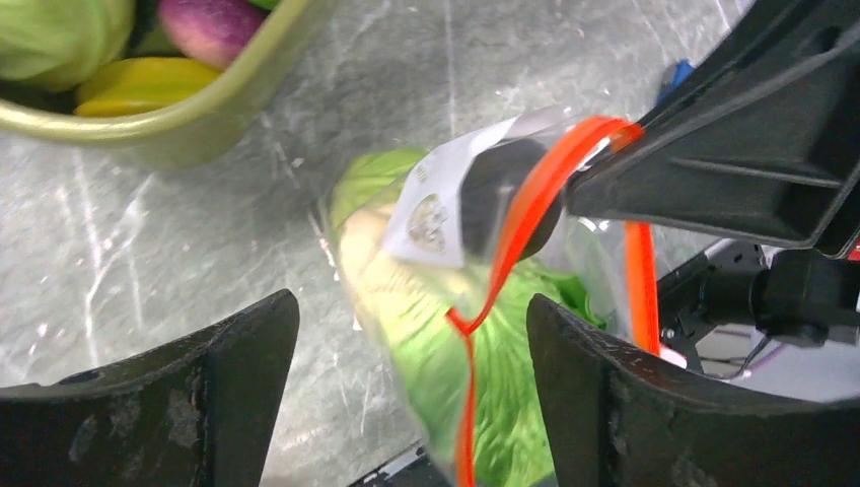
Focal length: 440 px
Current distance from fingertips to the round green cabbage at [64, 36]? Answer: Approx. 22.8 centimetres
